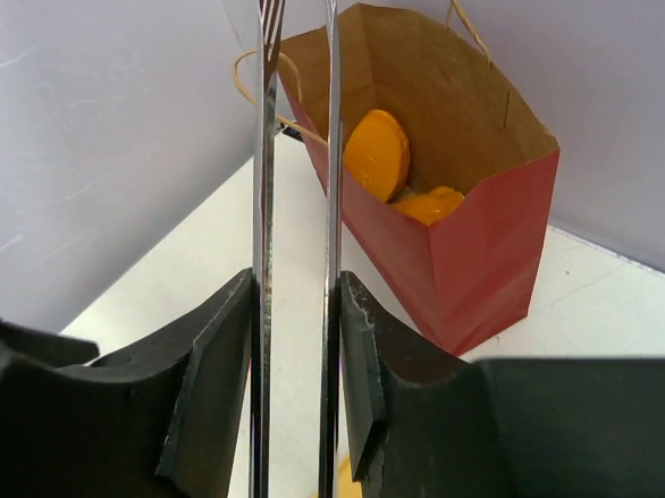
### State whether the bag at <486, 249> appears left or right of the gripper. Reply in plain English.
The bag at <486, 249> is positioned to the gripper's right.

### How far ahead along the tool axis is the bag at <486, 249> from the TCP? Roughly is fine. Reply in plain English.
Only counting the approach direction, the bag at <486, 249> is forward of the fingertip plane by 14 cm.

